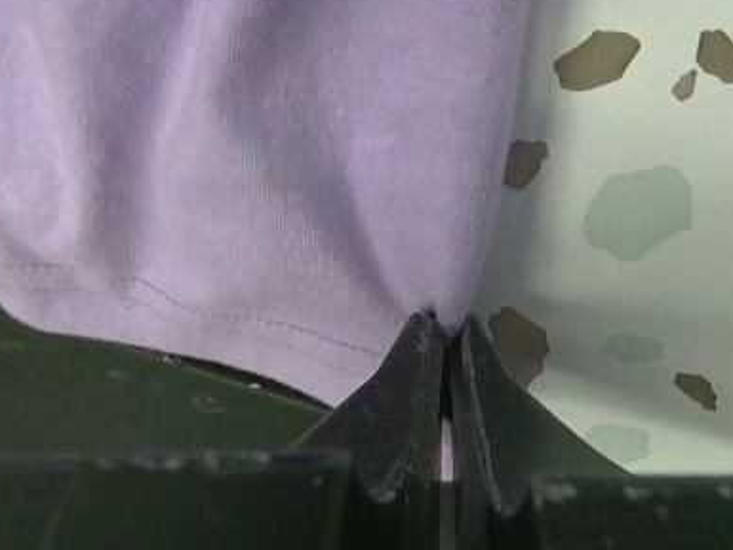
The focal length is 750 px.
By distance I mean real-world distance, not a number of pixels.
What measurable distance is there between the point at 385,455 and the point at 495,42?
0.068m

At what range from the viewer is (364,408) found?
0.318 ft

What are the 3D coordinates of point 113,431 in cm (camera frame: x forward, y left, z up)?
(23.1, 7.3, -4.6)

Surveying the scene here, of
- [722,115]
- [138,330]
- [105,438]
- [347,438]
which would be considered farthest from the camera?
[105,438]

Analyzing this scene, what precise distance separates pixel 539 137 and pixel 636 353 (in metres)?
0.047

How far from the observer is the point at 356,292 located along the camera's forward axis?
14.9 centimetres

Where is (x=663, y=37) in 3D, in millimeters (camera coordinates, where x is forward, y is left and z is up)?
(106, -44, 36)

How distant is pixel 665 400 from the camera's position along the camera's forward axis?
14.3 cm

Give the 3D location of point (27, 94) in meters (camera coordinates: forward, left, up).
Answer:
(0.161, 0.069, 0.037)

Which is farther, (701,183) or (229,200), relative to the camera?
(229,200)

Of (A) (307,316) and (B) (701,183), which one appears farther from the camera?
(A) (307,316)

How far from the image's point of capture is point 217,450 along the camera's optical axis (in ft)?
0.700

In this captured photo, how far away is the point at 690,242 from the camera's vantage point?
0.402 feet

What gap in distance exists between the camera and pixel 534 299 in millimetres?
144

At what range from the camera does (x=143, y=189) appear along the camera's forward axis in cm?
15.9

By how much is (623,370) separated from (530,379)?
0.020 meters

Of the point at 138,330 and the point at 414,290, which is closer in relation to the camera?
the point at 414,290

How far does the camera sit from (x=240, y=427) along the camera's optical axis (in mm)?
203

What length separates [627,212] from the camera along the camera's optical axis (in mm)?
125

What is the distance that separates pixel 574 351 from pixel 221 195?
0.075 meters

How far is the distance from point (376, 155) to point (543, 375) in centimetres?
5.8

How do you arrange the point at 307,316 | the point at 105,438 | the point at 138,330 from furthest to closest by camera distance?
the point at 105,438 > the point at 138,330 > the point at 307,316
